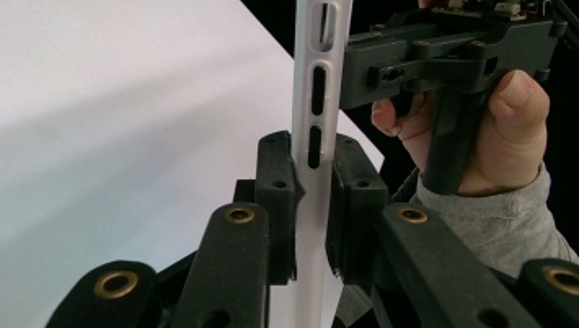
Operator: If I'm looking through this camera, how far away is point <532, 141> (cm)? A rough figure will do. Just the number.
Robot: 19
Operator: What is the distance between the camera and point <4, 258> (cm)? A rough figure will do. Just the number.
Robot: 15
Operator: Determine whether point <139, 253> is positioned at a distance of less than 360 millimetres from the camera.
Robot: Yes.
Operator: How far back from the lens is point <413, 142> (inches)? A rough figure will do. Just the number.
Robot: 9
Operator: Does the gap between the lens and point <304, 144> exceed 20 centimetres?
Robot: No.
